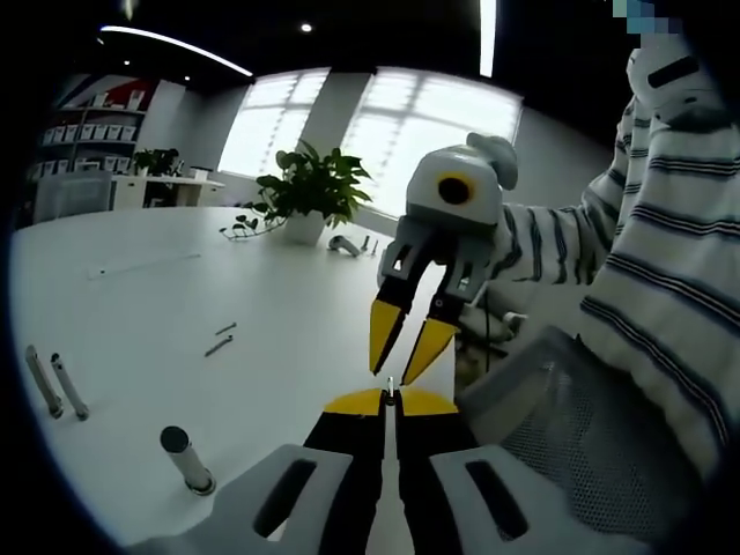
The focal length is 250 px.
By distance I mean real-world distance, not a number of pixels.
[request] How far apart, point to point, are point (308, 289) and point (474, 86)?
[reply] roughly 2.82 meters
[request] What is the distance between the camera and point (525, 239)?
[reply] It's 0.26 meters away.
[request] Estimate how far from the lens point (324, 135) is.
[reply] Roughly 2.44 meters from the viewpoint.
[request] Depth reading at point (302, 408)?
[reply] That's 0.21 meters.
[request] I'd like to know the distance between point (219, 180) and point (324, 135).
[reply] 2.07 meters or so.
